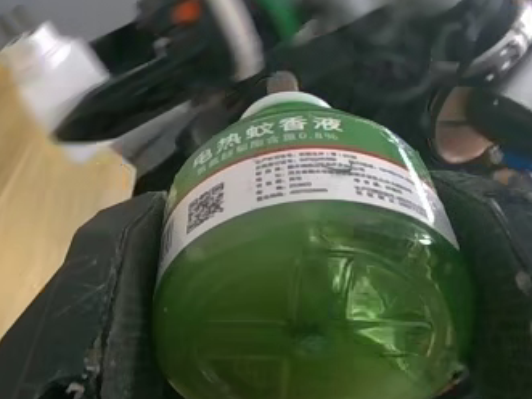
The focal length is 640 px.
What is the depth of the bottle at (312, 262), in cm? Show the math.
True size ≈ 3.7 cm
Edges: (159, 262), (465, 262)
Apparent size = 465 − 159 = 306 px
Distance from the camera = focal length × true size ÷ apparent size = 640 × 3.7 ÷ 306 = 7.7 cm
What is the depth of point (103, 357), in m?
0.06
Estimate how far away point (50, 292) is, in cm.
7.0
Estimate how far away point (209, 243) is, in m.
0.07
